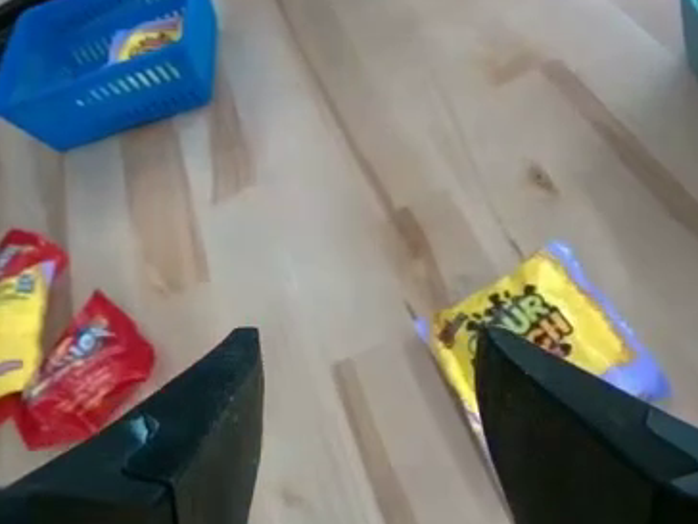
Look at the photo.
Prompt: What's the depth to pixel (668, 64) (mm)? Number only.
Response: 314

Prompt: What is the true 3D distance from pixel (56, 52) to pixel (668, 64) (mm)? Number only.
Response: 423

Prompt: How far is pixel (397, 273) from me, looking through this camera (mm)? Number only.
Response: 299

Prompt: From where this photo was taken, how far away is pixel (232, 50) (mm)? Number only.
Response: 441

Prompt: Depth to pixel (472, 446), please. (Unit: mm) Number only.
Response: 246

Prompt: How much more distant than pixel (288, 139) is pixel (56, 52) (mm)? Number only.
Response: 99

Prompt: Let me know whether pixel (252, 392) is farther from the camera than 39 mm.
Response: Yes

